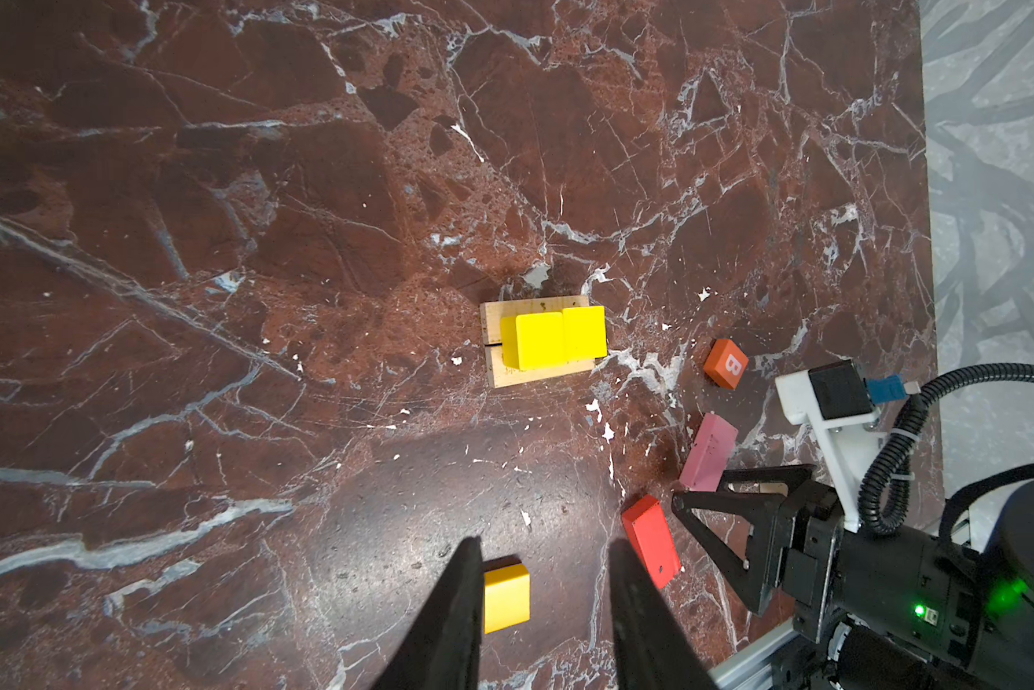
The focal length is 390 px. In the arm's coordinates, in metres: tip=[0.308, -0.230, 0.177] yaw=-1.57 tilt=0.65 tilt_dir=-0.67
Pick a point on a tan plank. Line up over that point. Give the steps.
Tan plank: pixel (497, 309)
Where the gripper would land: (432, 436)
Offset right in the picture ≈ 0.036 m
Offset up in the picture ≈ 0.074 m
Picture right, in the arm's axes = (cos(yaw), sin(yaw)) = (cos(-1.57), sin(-1.57)) = (0.001, -1.000)
Picture up, in the arm's axes = (-sin(yaw), cos(yaw)) = (1.000, 0.001)
Move = offset right * picture right + offset up * picture up = 0.036 * (0.001, -1.000) + 0.074 * (1.000, 0.001) = (0.074, -0.036) m
Target = tip + move = (0.308, -0.230) + (0.074, -0.036) = (0.382, -0.266) m
Length of the move = sqrt(0.074^2 + (-0.036)^2) = 0.082 m
Already lined up (within 0.02 m)? 0.082 >= 0.02, so no
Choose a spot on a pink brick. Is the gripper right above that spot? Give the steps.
Pink brick: pixel (713, 445)
Where the gripper would land: (432, 436)
Offset right in the picture ≈ 0.227 m
Offset up in the picture ≈ -0.024 m
Picture right, in the arm's axes = (cos(yaw), sin(yaw)) = (cos(-1.57), sin(-1.57)) = (0.001, -1.000)
Picture up, in the arm's axes = (-sin(yaw), cos(yaw)) = (1.000, 0.001)
Move = offset right * picture right + offset up * picture up = 0.227 * (0.001, -1.000) + (-0.024) * (1.000, 0.001) = (-0.024, -0.227) m
Target = tip + move = (0.308, -0.230) + (-0.024, -0.227) = (0.284, -0.457) m
Length of the move = sqrt((-0.024)^2 + (-0.227)^2) = 0.228 m
Lined up (within 0.02 m)? 0.228 >= 0.02, so no
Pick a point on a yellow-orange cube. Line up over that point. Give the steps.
Yellow-orange cube: pixel (509, 580)
Where the gripper would land: (432, 436)
Offset right in the picture ≈ 0.047 m
Offset up in the picture ≈ -0.089 m
Picture right, in the arm's axes = (cos(yaw), sin(yaw)) = (cos(-1.57), sin(-1.57)) = (0.001, -1.000)
Picture up, in the arm's axes = (-sin(yaw), cos(yaw)) = (1.000, 0.001)
Move = offset right * picture right + offset up * picture up = 0.047 * (0.001, -1.000) + (-0.089) * (1.000, 0.001) = (-0.089, -0.047) m
Target = tip + move = (0.308, -0.230) + (-0.089, -0.047) = (0.219, -0.277) m
Length of the move = sqrt((-0.089)^2 + (-0.047)^2) = 0.101 m
Already lined up (within 0.02 m)? 0.101 >= 0.02, so no
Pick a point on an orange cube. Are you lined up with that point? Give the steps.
Orange cube: pixel (725, 365)
Where the gripper would land: (432, 436)
Offset right in the picture ≈ 0.237 m
Offset up in the picture ≈ 0.039 m
Picture right, in the arm's axes = (cos(yaw), sin(yaw)) = (cos(-1.57), sin(-1.57)) = (0.001, -1.000)
Picture up, in the arm's axes = (-sin(yaw), cos(yaw)) = (1.000, 0.001)
Move = offset right * picture right + offset up * picture up = 0.237 * (0.001, -1.000) + 0.039 * (1.000, 0.001) = (0.039, -0.237) m
Target = tip + move = (0.308, -0.230) + (0.039, -0.237) = (0.347, -0.467) m
Length of the move = sqrt(0.039^2 + (-0.237)^2) = 0.240 m
Lined up (within 0.02 m)? 0.240 >= 0.02, so no
